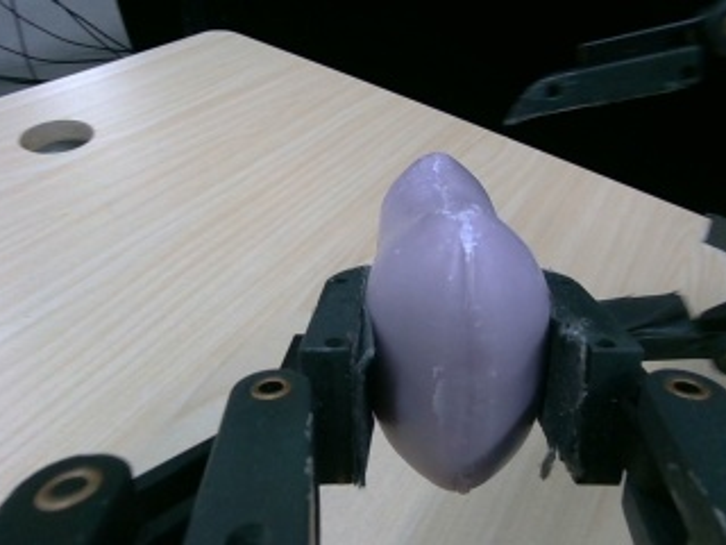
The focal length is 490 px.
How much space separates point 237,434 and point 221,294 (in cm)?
24.9

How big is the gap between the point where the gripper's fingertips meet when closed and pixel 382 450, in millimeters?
147

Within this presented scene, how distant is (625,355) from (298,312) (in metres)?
0.239

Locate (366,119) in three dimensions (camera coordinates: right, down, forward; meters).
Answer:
(0.004, -0.145, 0.468)

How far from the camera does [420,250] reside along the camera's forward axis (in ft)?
0.261

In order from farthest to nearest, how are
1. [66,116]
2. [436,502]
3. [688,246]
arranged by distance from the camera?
1. [66,116]
2. [688,246]
3. [436,502]

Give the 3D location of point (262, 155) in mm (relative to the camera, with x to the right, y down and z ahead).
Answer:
(-82, -96, 412)

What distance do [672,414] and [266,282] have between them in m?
0.270

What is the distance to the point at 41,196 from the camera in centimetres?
35.6

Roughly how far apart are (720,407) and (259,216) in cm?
32.3

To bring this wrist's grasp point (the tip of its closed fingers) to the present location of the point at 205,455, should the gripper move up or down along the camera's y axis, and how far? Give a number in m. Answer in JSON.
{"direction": "down", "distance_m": 0.018}

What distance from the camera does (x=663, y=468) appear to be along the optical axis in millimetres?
57

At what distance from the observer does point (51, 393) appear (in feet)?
0.821

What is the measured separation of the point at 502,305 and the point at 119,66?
1.801 ft

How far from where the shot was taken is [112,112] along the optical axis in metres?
0.444

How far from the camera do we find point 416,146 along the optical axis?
17.23 inches

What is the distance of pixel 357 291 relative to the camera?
0.096m

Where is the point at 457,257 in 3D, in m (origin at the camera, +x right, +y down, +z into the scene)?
(0.015, -0.002, 0.075)

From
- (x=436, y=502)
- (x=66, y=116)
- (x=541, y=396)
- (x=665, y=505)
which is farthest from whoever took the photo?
(x=66, y=116)

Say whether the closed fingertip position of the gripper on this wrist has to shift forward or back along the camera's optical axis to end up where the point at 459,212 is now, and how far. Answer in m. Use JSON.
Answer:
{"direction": "back", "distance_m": 0.030}

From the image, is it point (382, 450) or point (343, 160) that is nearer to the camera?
point (382, 450)

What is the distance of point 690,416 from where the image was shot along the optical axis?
0.058m

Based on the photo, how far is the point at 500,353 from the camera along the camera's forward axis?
74 mm

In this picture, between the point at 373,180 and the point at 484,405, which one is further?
the point at 373,180

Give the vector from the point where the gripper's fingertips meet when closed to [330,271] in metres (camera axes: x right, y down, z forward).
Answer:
(-0.040, -0.008, 0.208)

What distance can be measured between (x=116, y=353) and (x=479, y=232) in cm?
24.5

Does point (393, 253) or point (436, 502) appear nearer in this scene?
point (393, 253)
